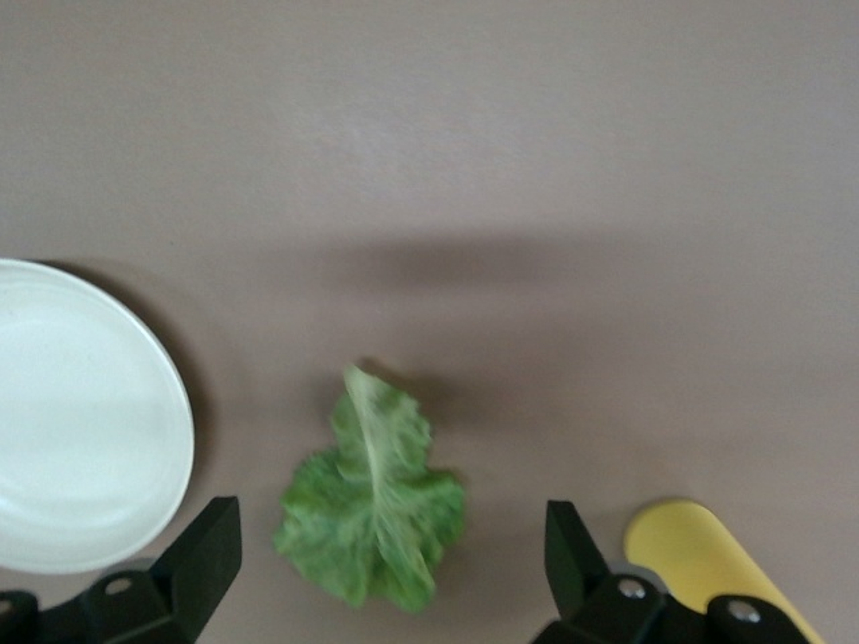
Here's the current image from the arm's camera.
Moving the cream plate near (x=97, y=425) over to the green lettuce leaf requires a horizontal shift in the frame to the right.
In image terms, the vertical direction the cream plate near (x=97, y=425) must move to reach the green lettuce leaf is down.
